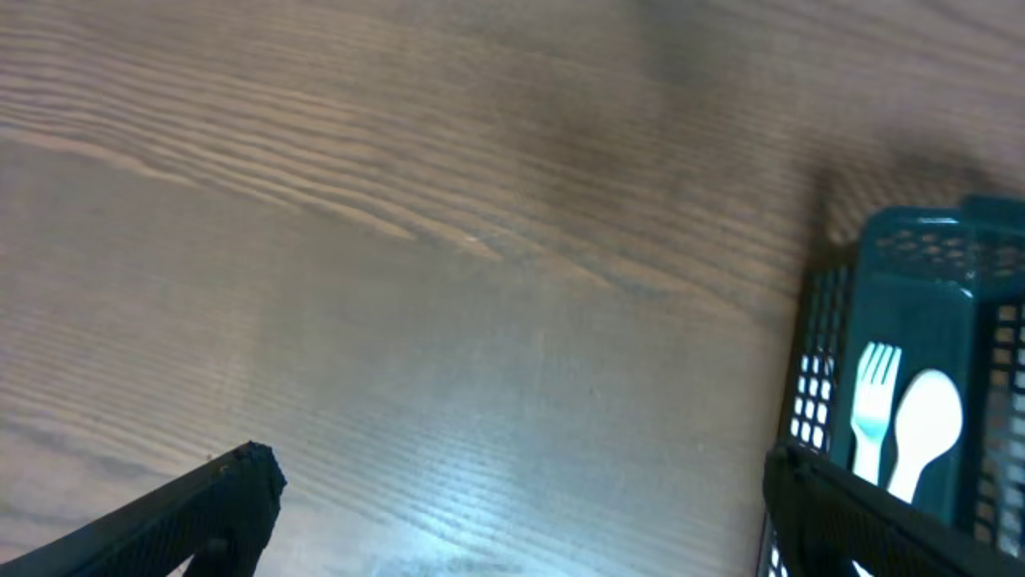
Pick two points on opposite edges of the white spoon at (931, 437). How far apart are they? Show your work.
True size ≈ 3.4 cm
Endpoints: (895, 433), (956, 440)
Size in the image = √((956 − 895)² + (440 − 433)²) = 61 px
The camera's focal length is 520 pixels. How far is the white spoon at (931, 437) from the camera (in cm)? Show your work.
Depth = focal length × true size / size in the image = 520 × 3.4 / 61 = 29.0 cm
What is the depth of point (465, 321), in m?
0.337
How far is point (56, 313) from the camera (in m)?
0.356
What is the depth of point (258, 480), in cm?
9.0
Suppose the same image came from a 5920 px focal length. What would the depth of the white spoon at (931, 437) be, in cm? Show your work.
Depth = focal length × true size / size in the image = 5920 × 3.4 / 61 = 330.0 cm
